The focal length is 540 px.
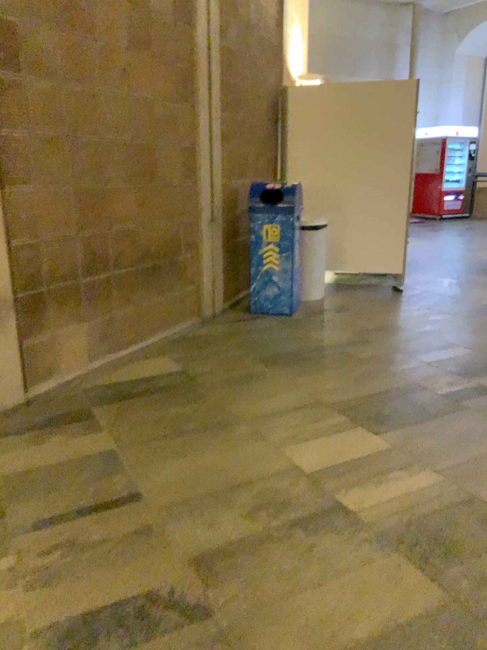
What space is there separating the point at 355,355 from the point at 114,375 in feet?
4.90

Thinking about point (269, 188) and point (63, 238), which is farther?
point (269, 188)

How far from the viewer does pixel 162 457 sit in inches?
88.7

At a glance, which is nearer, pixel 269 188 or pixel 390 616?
pixel 390 616

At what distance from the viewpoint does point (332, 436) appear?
2.42 metres

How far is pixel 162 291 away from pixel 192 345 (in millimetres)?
429

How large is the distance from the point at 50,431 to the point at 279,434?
1.05 m

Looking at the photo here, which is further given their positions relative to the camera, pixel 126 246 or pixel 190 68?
pixel 190 68

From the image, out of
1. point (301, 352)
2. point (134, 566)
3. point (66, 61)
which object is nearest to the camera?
point (134, 566)

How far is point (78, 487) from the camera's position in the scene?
80.2 inches

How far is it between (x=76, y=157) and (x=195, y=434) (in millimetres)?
1589

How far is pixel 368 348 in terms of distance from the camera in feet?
11.8

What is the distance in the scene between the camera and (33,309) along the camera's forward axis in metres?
2.74

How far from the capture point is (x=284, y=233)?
169 inches

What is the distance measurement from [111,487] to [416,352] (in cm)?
220

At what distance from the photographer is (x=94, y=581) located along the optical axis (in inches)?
61.9

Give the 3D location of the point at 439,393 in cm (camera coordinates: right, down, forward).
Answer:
(104, 40, 286)

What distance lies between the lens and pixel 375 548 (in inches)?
66.7

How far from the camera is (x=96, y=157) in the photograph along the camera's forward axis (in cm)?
302

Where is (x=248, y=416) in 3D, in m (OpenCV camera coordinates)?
(0.03, 0.48, 2.62)

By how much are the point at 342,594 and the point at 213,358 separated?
2.04m

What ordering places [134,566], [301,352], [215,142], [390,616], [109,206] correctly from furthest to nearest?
[215,142] → [301,352] → [109,206] → [134,566] → [390,616]

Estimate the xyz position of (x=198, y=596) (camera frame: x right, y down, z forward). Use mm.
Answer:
(-125, 780, 1519)
